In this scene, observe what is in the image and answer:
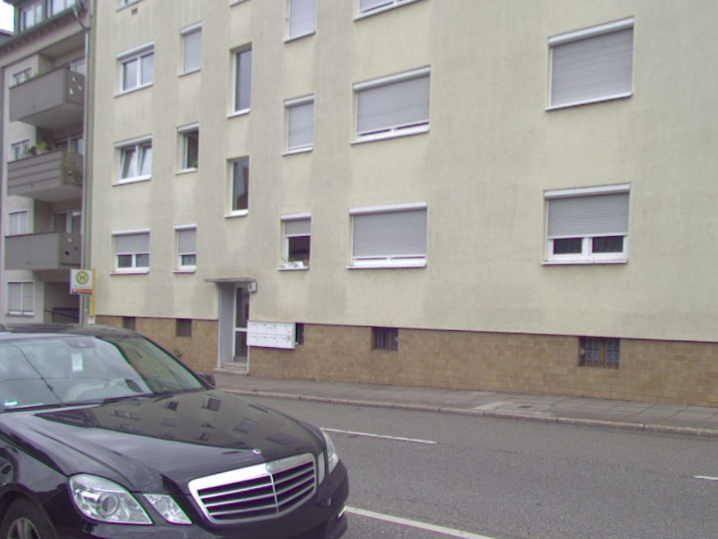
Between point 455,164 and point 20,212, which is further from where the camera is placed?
point 20,212

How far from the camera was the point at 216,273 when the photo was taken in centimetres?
1928

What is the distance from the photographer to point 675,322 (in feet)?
38.2

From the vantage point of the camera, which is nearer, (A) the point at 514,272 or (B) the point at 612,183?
(B) the point at 612,183

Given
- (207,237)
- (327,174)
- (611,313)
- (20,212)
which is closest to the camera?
(611,313)

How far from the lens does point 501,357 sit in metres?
13.7

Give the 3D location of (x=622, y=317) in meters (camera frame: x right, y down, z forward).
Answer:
(4.72, 0.85, 12.19)

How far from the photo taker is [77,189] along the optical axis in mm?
24034

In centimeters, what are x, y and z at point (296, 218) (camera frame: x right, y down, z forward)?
(-161, -125, 1745)

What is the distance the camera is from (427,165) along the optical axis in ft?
49.3

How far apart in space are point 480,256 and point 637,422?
5.06 m

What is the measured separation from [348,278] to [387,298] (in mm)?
1256

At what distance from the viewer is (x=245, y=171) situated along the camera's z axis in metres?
20.7

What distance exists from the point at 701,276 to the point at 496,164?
443cm

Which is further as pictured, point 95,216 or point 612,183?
point 95,216

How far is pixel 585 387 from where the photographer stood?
41.2 ft

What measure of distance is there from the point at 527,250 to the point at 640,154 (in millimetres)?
2621

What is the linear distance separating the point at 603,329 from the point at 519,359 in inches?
70.4

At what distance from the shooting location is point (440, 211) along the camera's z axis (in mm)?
14733

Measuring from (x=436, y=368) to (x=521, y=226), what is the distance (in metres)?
3.44

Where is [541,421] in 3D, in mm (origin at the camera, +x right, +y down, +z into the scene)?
(2899, 2352, 10691)

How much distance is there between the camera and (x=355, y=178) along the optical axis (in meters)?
16.2

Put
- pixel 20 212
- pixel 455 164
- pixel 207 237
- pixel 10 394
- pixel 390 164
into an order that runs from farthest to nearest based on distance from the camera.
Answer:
1. pixel 20 212
2. pixel 207 237
3. pixel 390 164
4. pixel 455 164
5. pixel 10 394
